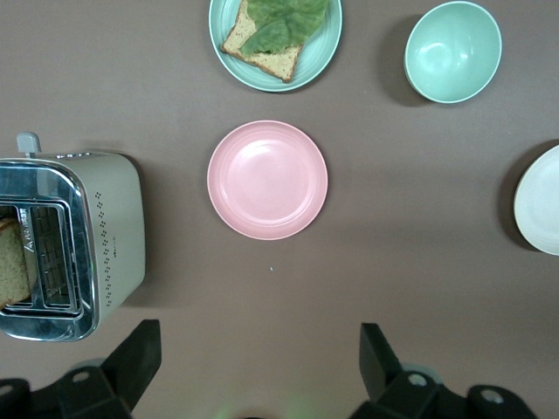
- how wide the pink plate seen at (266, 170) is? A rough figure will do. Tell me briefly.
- The estimated width of the pink plate seen at (266, 170) is 20 cm.
